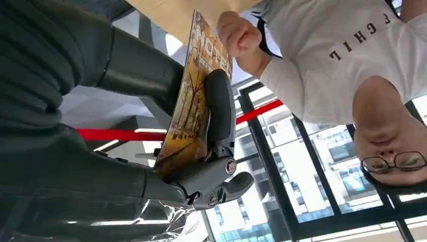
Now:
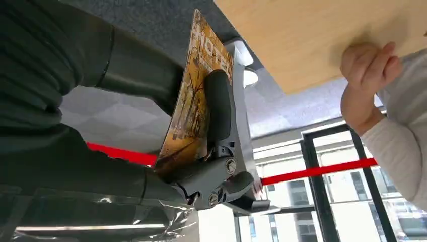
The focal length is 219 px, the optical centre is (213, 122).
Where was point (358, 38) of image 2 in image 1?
out of view
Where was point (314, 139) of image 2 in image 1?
[249, 94]
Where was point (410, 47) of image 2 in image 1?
out of view
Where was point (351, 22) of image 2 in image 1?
out of view
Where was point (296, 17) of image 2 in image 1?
out of view
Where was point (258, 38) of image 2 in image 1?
out of view
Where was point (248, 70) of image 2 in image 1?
[170, 34]
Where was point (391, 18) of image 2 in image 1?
out of view
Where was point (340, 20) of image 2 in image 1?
out of view
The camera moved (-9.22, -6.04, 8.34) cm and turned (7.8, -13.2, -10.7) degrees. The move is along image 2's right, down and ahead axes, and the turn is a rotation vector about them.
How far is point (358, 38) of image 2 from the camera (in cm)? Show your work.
Same point in image 1: out of view, so can't triangulate
Depth ~ 38.1 cm
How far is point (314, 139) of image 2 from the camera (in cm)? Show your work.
Same point in image 1: (249, 94)
Lens distortion: small
Without the rotation = (249, 94) rotated by (-7.8, 13.2, 10.7) degrees = (305, 136)
Shift in x = 305 - 314 = -9 px, too small to triangulate
Depth ~ 331.8 cm
